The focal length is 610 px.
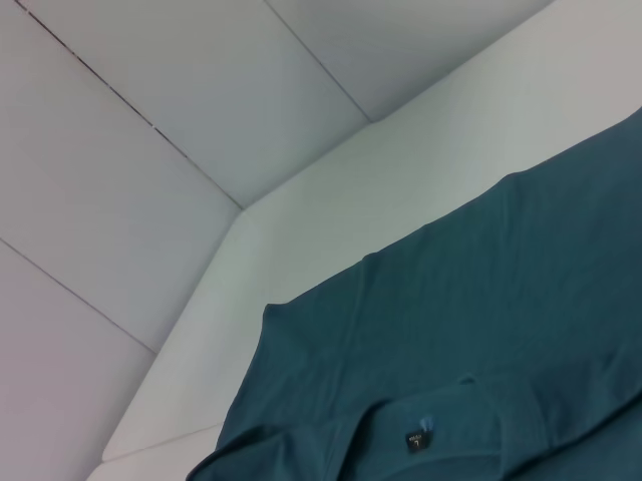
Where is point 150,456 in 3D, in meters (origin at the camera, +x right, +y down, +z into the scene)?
(-0.222, 0.269, 0.773)

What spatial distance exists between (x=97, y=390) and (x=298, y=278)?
385 millimetres

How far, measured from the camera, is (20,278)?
920 millimetres

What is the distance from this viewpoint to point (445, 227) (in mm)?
632

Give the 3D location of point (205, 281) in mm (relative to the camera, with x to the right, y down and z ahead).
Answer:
(-226, 70, 1131)

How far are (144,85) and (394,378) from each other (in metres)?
0.800

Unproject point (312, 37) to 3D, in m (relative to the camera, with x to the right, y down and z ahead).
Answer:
(-0.023, -0.327, 0.969)

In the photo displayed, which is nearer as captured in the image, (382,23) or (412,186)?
(412,186)

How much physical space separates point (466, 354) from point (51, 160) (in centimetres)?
80.5

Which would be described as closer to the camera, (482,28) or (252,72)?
(482,28)

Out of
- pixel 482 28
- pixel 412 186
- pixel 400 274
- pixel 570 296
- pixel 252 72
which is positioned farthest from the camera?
pixel 252 72

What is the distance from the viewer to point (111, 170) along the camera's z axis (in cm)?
107.9

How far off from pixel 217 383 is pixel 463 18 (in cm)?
62.3

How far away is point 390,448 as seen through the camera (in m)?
0.462

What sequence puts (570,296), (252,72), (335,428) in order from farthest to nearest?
(252,72) → (335,428) → (570,296)

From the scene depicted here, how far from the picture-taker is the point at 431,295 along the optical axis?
56.6 centimetres

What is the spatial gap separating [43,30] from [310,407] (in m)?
0.847

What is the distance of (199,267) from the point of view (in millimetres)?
1153

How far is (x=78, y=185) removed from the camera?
3.372 ft

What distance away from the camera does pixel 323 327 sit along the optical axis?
2.212 feet

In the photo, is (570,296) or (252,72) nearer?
(570,296)

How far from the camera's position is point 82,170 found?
104.0 cm

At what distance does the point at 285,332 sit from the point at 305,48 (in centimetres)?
49.2
